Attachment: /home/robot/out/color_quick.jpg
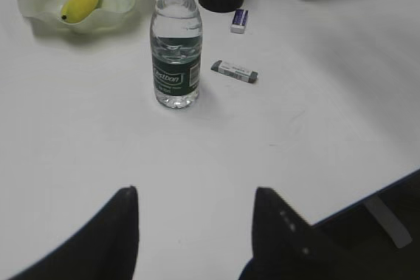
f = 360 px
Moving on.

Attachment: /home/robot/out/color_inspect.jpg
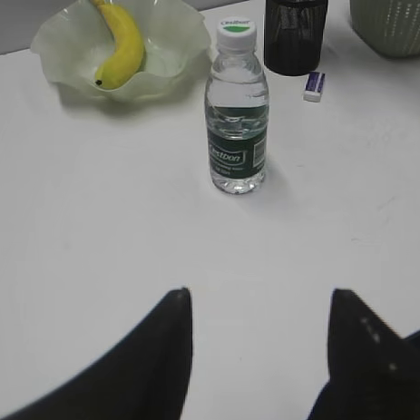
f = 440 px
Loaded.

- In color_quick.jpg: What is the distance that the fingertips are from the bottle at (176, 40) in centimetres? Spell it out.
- twenty-eight centimetres
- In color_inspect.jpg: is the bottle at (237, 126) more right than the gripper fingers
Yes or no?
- no
